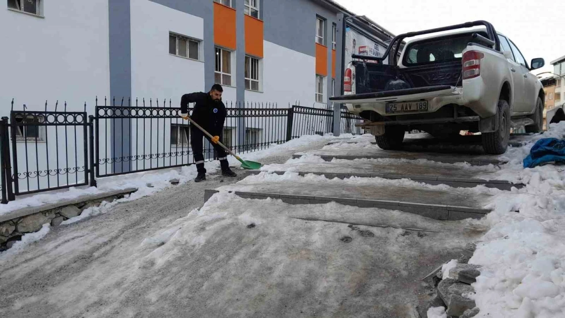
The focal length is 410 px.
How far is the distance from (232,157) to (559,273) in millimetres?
7094

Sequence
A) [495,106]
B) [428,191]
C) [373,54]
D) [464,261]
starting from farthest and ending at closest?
[373,54] > [495,106] > [428,191] > [464,261]

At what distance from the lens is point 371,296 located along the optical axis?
9.40ft

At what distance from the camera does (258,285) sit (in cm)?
318

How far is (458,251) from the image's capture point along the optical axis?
10.6ft

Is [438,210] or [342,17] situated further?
[342,17]

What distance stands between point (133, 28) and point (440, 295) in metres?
11.5

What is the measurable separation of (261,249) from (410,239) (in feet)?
4.26

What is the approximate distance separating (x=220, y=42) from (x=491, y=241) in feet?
44.2

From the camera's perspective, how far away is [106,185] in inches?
256

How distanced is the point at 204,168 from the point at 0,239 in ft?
10.2

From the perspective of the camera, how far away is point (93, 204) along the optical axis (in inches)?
235

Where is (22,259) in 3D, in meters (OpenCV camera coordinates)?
(-2.84, 1.10, 4.47)

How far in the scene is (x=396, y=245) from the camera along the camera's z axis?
11.3 ft

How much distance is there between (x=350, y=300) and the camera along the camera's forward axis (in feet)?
9.37

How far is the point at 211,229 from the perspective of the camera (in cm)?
411

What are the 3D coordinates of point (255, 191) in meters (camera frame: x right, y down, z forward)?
(-0.33, 0.39, 5.01)

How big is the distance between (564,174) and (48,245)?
5937 mm

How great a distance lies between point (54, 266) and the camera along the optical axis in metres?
4.10

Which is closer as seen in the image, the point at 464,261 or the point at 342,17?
the point at 464,261

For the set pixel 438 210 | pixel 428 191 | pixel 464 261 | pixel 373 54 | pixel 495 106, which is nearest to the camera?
pixel 464 261

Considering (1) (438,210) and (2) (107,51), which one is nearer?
(1) (438,210)

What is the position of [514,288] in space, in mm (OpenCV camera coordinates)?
(1336, 745, 2354)
